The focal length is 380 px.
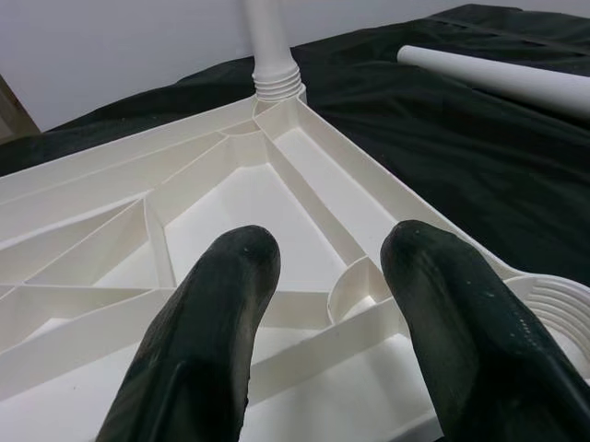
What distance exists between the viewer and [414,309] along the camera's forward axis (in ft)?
0.277

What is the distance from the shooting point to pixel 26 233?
30.2 centimetres

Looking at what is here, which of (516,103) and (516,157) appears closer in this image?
(516,157)

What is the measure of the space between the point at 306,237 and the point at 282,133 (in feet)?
0.435

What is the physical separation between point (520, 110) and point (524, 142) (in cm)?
5.5

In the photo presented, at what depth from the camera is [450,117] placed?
13.96 inches

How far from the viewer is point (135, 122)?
1.538 feet

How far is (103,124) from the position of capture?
1.576 feet

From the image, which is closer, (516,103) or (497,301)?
(497,301)

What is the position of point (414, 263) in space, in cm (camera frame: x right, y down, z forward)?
(2.6, 1.0, 8.2)

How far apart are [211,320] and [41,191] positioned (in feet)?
1.071

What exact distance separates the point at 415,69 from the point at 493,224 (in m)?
0.265

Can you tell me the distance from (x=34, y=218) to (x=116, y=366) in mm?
177

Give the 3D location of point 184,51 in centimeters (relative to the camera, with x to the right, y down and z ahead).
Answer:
(-15.2, -22.6, 50.6)

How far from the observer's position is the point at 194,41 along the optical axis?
1.652 feet

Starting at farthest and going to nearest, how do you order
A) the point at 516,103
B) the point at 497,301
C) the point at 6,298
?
the point at 516,103, the point at 6,298, the point at 497,301

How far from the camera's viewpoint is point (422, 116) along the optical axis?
36.3 centimetres

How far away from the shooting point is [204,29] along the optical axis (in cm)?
49.9

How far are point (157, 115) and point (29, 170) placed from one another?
0.166m

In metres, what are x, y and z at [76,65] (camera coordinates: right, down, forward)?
(-0.280, -0.194, 0.475)

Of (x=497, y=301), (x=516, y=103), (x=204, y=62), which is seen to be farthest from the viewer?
(x=204, y=62)

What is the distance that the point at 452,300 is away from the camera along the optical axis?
0.067 meters

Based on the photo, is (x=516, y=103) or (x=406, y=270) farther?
(x=516, y=103)
